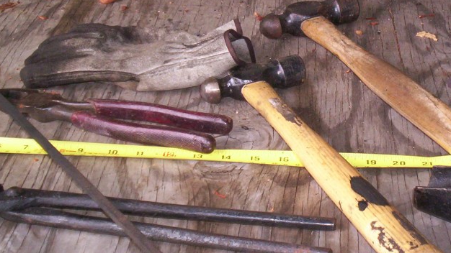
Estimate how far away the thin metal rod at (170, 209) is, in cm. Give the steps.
Edges: (14, 195), (335, 226)
Real size parallel to the image plane ≈ 25.5 cm
Size in pixels = √((335 − 14)² + (226 − 195)²) = 322 px
Focal length ≈ 730 px
Depth = focal length × real size / size in pixels = 730 × 25.5 / 322 = 57.8 cm
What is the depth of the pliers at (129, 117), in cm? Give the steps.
Edges: (0, 92), (232, 125)
Real size parallel to the image plane ≈ 21.1 cm
Size in pixels = √((232 − 0)² + (125 − 92)²) = 234 px
Depth = focal length × real size / size in pixels = 730 × 21.1 / 234 = 65.8 cm
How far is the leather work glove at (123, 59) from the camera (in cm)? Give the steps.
Edges: (24, 62), (255, 55)
Real size parallel to the image plane ≈ 23.3 cm
Size in pixels = √((255 − 24)² + (62 − 55)²) = 231 px
Depth = focal length × real size / size in pixels = 730 × 23.3 / 231 = 73.6 cm
